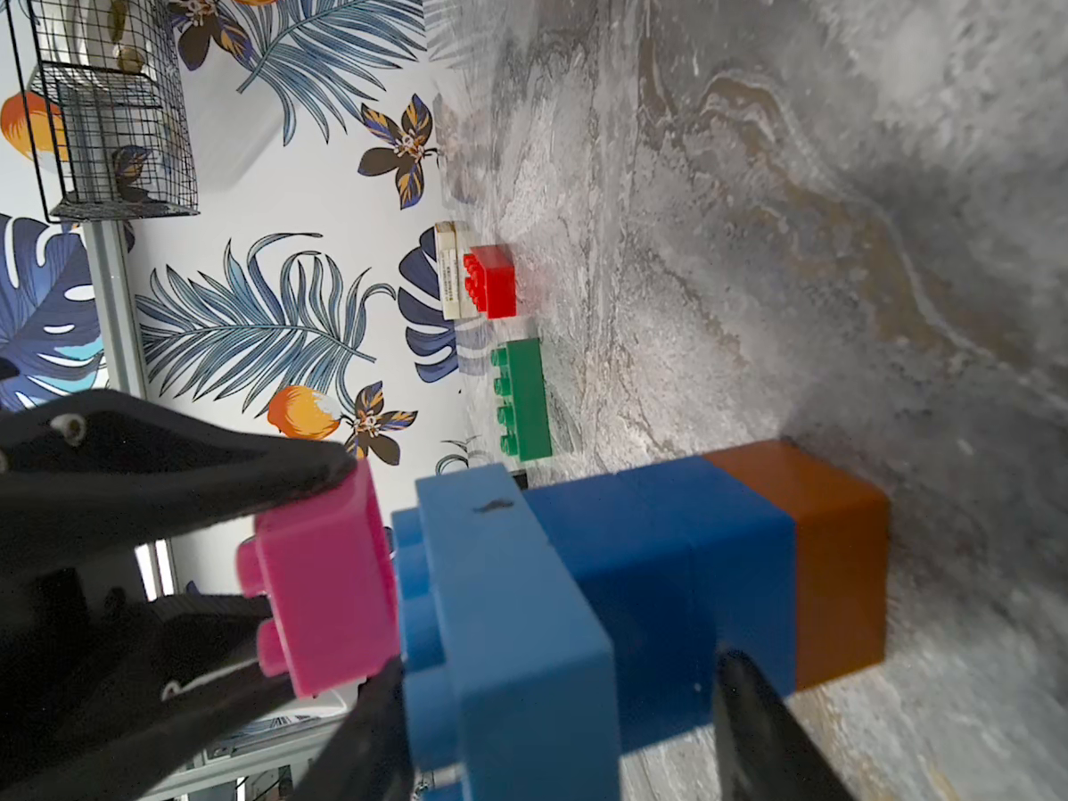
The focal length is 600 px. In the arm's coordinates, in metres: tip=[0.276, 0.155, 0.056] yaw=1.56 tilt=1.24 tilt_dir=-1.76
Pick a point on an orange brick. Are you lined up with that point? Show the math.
Orange brick: at (840, 566)
Going straight down, the gripper lands at: (863, 609)
Gap right in the image: about 0.006 m (measured parallel to the ground, though from here the point appears left of the landing spot)
Gap up in the image: about 0.016 m
Image right, in the arm's axes = (cos(yaw), sin(yaw)) = (cos(1.56), sin(1.56)) = (0.011, 1.000)
Image up, in the arm's axes = (-sin(yaw), cos(yaw)) = (-1.000, 0.011)
Move = gap right * image right + gap up * image up = 0.006 * (0.011, 1.000) + 0.016 * (-1.000, 0.011) = (-0.016, 0.006) m
New position = tip + move = (0.276, 0.155) + (-0.016, 0.006) = (0.260, 0.161) m
Length of the move = sqrt((-0.016)^2 + 0.006^2) = 0.017 m
Lined up (within 0.02 m)? 0.017 < 0.02, so yes
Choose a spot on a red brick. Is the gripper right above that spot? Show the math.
Red brick: at (493, 281)
Going straight down, the gripper lands at: (863, 609)
Gap right in the image: about -0.291 m
Gap up in the image: about 0.006 m
Image right, in the arm's axes = (cos(yaw), sin(yaw)) = (cos(1.56), sin(1.56)) = (0.011, 1.000)
Image up, in the arm's axes = (-sin(yaw), cos(yaw)) = (-1.000, 0.011)
Move = gap right * image right + gap up * image up = -0.291 * (0.011, 1.000) + 0.006 * (-1.000, 0.011) = (-0.009, -0.291) m
New position = tip + move = (0.276, 0.155) + (-0.009, -0.291) = (0.267, -0.136) m
Length of the move = sqrt((-0.009)^2 + (-0.291)^2) = 0.291 m
Lined up (within 0.02 m)? 0.291 >= 0.02, so no
